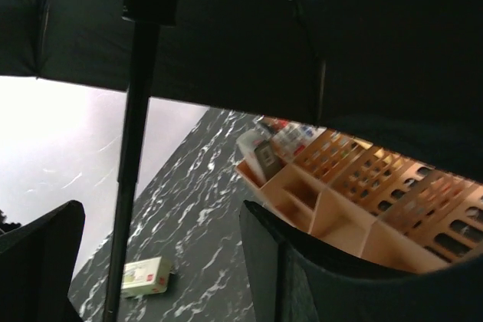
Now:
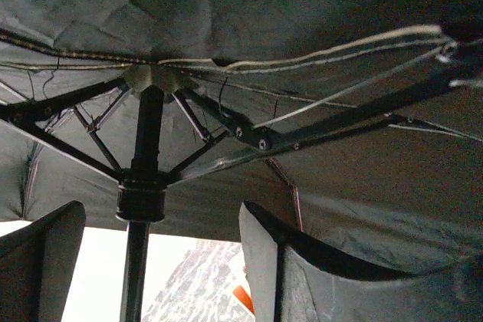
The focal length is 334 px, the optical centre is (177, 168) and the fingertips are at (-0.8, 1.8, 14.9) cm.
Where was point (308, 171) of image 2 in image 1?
[331, 34]
